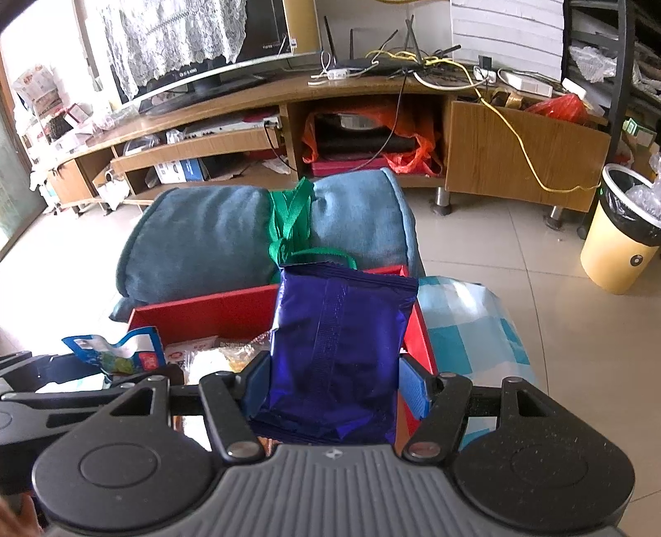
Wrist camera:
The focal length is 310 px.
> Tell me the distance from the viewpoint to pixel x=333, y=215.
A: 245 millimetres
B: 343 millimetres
B: 343 millimetres
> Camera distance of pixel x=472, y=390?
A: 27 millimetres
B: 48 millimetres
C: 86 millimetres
C: 86 millimetres
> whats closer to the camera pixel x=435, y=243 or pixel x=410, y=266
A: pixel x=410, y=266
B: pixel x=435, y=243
A: pixel x=410, y=266
